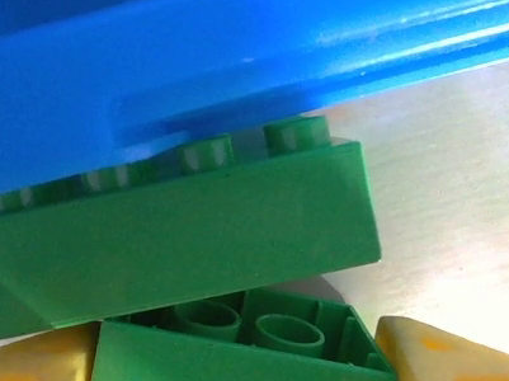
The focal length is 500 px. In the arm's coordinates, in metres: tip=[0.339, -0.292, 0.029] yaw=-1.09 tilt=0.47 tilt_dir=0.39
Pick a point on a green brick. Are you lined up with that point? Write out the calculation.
Green brick: pixel (234, 370)
Going straight down, the gripper lands at: (239, 315)
Offset right in the image ≈ -0.002 m
Offset up in the image ≈ -0.001 m
Image right, in the arm's axes = (cos(yaw), sin(yaw)) = (cos(-1.09), sin(-1.09)) = (0.462, -0.887)
Image up, in the arm's axes = (-sin(yaw), cos(yaw)) = (0.887, 0.462)
Move = offset right * image right + offset up * image up = -0.002 * (0.462, -0.887) + (-0.001) * (0.887, 0.462) = (-0.002, 0.001) m
New position = tip + move = (0.339, -0.292) + (-0.002, 0.001) = (0.337, -0.291) m
Length of the move = sqrt((-0.002)^2 + 0.001^2) = 0.002 m
Lined up (within 0.02 m)? 0.002 < 0.02, so yes
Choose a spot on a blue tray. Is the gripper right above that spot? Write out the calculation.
Blue tray: pixel (335, 46)
Going straight down, the gripper lands at: (239, 315)
Offset right in the image ≈ 0.008 m
Offset up in the image ≈ 0.043 m
Image right, in the arm's axes = (cos(yaw), sin(yaw)) = (cos(-1.09), sin(-1.09)) = (0.462, -0.887)
Image up, in the arm's axes = (-sin(yaw), cos(yaw)) = (0.887, 0.462)
Move = offset right * image right + offset up * image up = 0.008 * (0.462, -0.887) + 0.043 * (0.887, 0.462) = (0.042, 0.013) m
New position = tip + move = (0.339, -0.292) + (0.042, 0.013) = (0.381, -0.279) m
Length of the move = sqrt(0.042^2 + 0.013^2) = 0.044 m
Lined up (within 0.02 m)? 0.044 >= 0.02, so no
